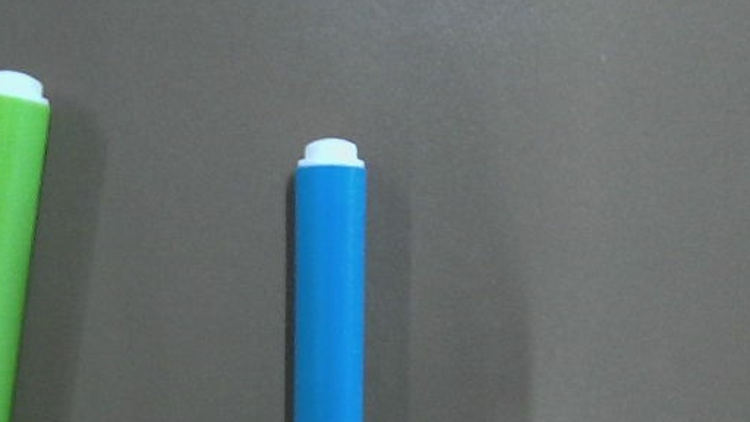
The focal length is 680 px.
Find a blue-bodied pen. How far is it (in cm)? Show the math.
Position in the image: (327, 361)
Endpoints: (293, 358), (363, 359)
Size in the image = sqrt((363 - 293)**2 + (359 - 358)**2) = 70 px
Actual size ~ 1.6 cm
Distance from the camera = focal length * actual size / size in the image = 680 * 1.6 / 70 = 15.5 cm
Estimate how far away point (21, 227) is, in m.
0.15
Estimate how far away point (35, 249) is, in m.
0.16
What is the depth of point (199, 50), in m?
0.16
